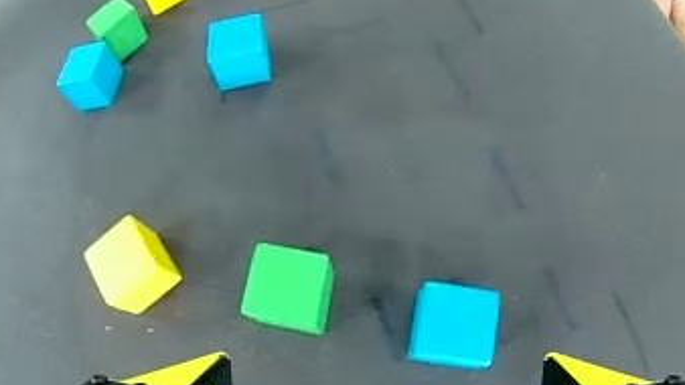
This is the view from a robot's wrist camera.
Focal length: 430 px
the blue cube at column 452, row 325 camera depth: 15.8 centimetres
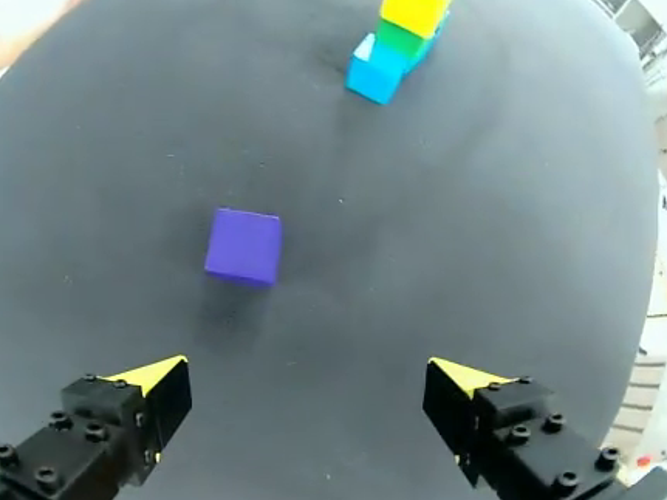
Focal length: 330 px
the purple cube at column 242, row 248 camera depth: 14.2 centimetres
